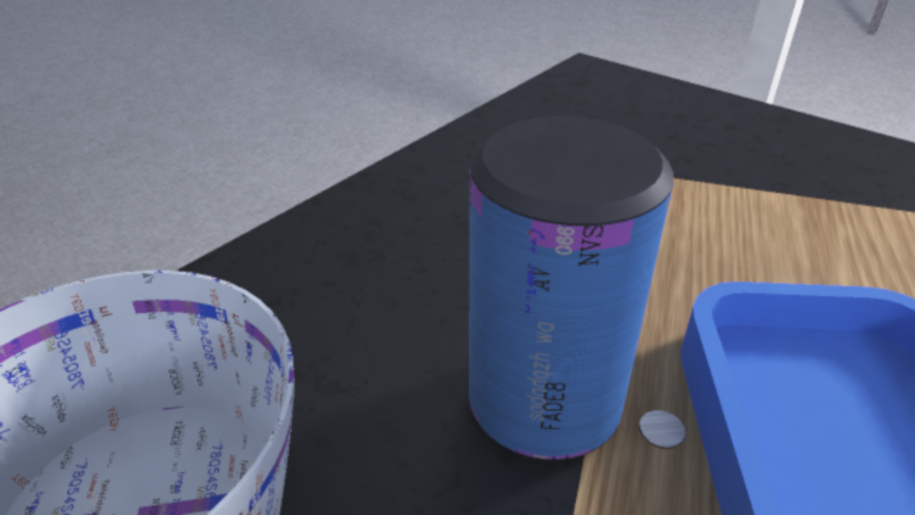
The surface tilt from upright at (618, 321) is 0°.
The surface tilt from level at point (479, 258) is 90°.
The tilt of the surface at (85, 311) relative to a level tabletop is 79°.
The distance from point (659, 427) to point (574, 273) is 4.3 inches.
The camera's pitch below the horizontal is 38°.
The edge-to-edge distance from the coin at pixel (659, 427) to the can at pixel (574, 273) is 0.3 inches.
